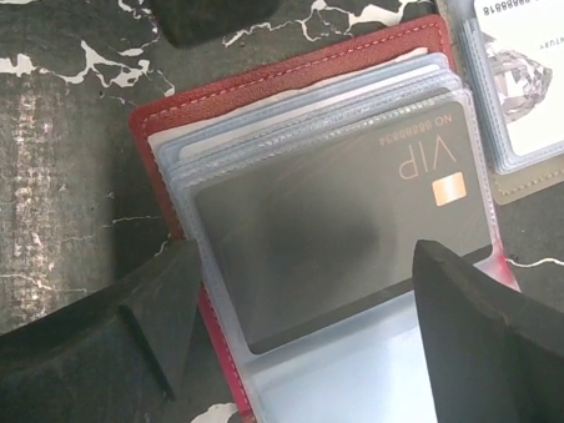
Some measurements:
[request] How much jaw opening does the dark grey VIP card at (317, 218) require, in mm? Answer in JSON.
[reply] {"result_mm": 52}
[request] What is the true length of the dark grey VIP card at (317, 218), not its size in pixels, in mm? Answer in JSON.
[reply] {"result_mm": 85}
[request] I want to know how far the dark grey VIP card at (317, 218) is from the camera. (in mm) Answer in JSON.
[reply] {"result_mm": 161}
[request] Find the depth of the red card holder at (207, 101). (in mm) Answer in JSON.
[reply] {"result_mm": 158}
